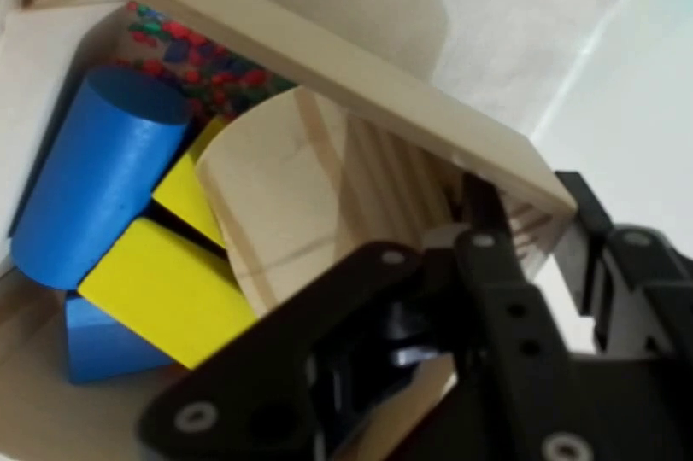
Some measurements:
Query: If someone viewed this photo upside down, would the blue block @ (112, 353) look higher than the blue cylinder @ (126, 120) to them?
A. no
B. yes
Result: B. yes
Query: If the photo is rotated 90 degrees clockwise, which ends up farther right: the blue block @ (112, 353) or the blue cylinder @ (126, 120)?
A. the blue cylinder
B. the blue block
Result: A. the blue cylinder
Query: If we cropped this photo down to only its right half, would the blue cylinder @ (126, 120) still be in it?
A. yes
B. no
Result: B. no
